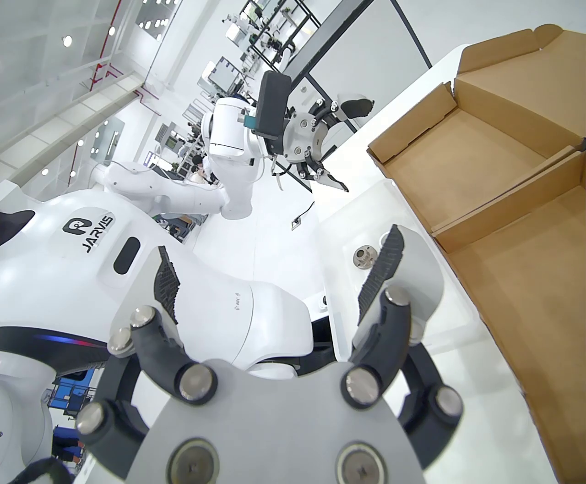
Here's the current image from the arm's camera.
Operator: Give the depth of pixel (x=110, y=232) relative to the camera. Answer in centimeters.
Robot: 33.2 cm
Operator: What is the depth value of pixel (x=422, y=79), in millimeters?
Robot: 616 mm
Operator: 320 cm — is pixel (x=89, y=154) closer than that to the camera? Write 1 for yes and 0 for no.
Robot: 0
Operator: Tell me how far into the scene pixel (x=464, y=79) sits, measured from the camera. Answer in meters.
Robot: 0.423 m
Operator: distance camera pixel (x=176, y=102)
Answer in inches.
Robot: 215.7 in
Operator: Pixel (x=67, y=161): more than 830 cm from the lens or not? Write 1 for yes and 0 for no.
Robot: 0
